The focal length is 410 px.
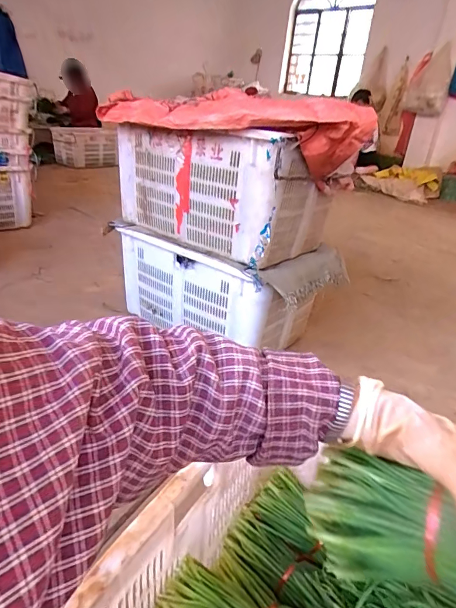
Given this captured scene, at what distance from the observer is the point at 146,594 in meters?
0.464

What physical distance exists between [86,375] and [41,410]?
1.22 inches

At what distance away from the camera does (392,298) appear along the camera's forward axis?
2.005 m

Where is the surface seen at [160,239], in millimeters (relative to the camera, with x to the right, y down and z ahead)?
(-211, -200, 1277)

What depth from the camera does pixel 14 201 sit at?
6.644ft

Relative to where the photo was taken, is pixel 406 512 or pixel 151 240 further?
pixel 151 240

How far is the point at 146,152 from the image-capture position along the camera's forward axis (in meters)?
1.286

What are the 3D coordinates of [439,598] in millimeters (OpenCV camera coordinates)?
(262, 364, 506)

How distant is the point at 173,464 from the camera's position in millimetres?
333

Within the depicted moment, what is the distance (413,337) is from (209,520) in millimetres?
1421

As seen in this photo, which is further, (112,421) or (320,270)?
(320,270)

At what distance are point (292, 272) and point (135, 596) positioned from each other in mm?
882

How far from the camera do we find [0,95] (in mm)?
1708

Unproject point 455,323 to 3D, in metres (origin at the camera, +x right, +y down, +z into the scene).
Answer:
(1.035, 0.087, 1.861)

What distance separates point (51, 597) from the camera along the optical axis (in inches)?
8.62

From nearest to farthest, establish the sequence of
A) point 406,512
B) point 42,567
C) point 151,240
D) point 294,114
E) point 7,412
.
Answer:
1. point 42,567
2. point 7,412
3. point 406,512
4. point 294,114
5. point 151,240

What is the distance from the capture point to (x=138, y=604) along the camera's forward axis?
1.492ft

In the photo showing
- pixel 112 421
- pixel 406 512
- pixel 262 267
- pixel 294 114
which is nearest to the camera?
pixel 112 421

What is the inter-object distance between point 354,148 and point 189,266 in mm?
570

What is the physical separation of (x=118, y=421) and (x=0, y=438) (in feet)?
0.227

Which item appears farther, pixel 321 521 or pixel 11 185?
pixel 11 185

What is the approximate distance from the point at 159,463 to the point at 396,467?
20.5 cm

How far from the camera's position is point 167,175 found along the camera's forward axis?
4.060 feet
